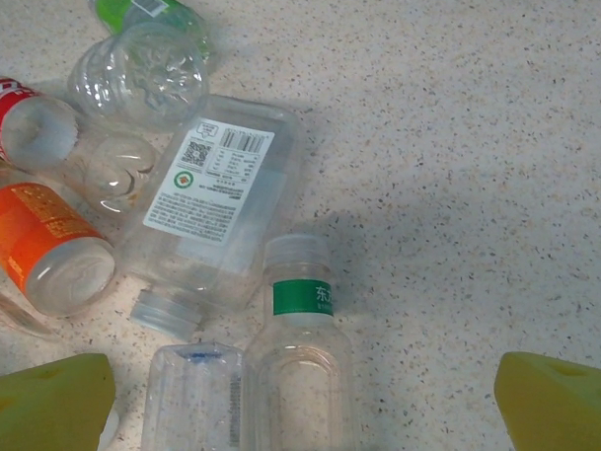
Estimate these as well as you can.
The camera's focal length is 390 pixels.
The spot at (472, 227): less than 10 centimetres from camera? No
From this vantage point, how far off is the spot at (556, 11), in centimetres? The camera is 33.3 centimetres from the spot at (556, 11).
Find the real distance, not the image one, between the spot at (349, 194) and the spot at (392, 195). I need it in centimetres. Straight line: 3.1 centimetres.
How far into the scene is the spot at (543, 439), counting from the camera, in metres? Close to 0.077 metres.
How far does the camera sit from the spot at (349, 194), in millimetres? I'd say 286 millimetres.
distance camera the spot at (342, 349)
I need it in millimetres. Its depth is about 241 millimetres.
